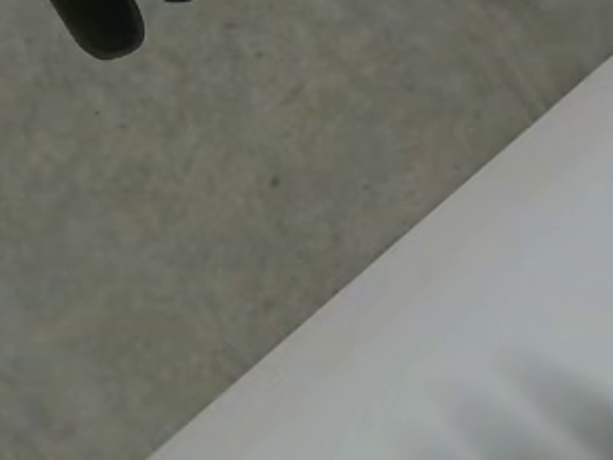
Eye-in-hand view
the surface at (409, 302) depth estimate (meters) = 0.52
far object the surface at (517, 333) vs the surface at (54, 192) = surface at (54, 192)
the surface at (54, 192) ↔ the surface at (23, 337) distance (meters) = 0.11
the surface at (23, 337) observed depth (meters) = 0.63
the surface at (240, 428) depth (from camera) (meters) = 0.55
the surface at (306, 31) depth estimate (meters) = 0.63
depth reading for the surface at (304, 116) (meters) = 0.63
